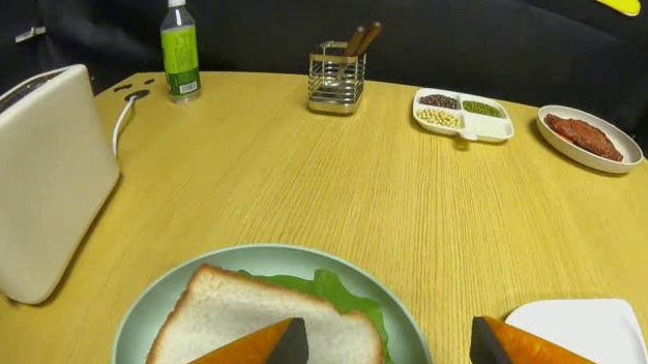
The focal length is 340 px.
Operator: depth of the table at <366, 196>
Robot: 333 mm
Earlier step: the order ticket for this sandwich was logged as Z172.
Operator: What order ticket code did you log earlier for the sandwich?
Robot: The order ticket was logged as Z172.
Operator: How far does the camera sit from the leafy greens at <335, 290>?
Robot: 221 mm
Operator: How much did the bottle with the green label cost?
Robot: I can't tell its price from the photo.
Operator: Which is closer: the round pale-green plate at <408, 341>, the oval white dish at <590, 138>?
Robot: the round pale-green plate
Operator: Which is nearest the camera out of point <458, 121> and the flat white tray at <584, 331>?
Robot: the flat white tray at <584, 331>
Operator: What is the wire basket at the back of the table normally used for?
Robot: It is normally used for holding utensils.
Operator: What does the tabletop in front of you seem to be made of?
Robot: Wood or wood-look laminate
